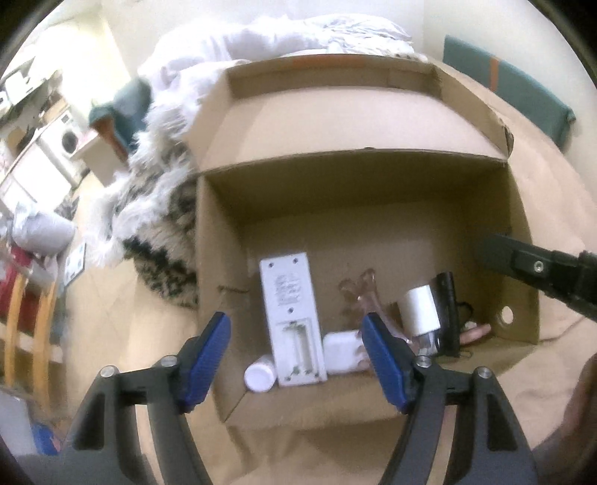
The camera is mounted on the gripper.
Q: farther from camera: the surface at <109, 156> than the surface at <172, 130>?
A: Yes
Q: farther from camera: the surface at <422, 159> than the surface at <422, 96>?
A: No
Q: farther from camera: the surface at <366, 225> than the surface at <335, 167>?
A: Yes
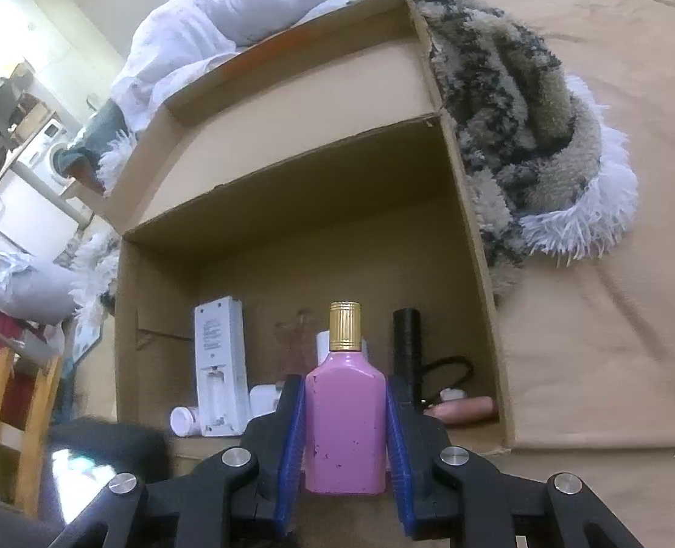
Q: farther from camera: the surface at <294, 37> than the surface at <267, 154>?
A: Yes
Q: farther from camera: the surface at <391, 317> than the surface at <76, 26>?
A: No
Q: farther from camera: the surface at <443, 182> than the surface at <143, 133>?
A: No
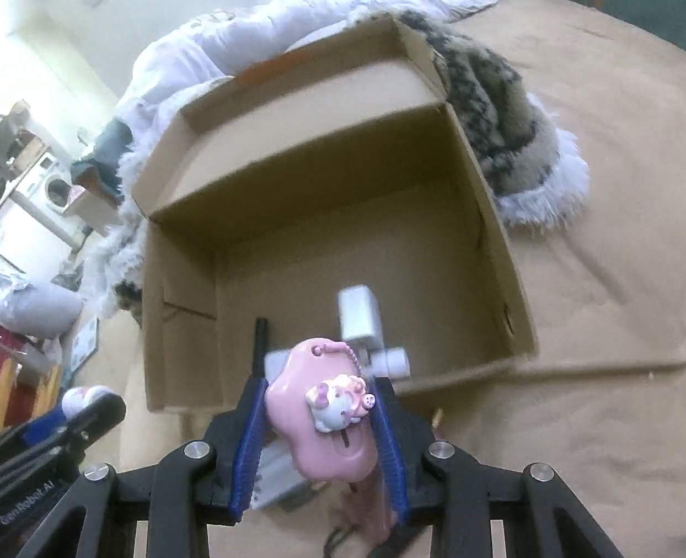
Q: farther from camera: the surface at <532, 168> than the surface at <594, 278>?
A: Yes
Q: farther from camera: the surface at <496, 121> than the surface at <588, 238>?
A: Yes
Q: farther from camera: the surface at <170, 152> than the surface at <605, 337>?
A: Yes
